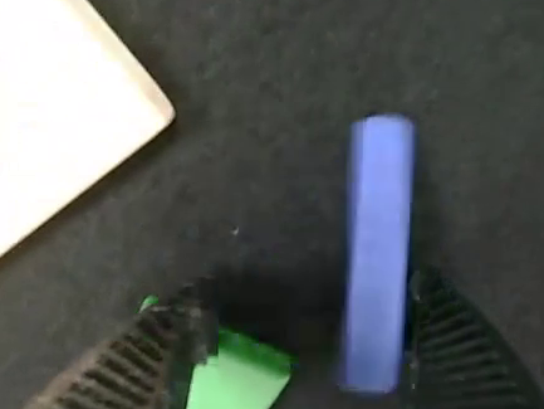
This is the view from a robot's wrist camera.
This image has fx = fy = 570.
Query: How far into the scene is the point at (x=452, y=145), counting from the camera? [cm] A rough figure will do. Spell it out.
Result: eleven centimetres
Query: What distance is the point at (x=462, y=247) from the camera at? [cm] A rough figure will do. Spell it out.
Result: twelve centimetres
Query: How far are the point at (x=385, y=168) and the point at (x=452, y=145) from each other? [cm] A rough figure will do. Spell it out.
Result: two centimetres
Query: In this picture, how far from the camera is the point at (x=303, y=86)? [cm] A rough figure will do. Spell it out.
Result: ten centimetres
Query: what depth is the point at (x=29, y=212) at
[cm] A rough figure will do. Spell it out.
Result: eleven centimetres
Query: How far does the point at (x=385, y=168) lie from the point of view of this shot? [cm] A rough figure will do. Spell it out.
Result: ten centimetres
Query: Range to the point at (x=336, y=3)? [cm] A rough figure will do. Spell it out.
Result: ten centimetres
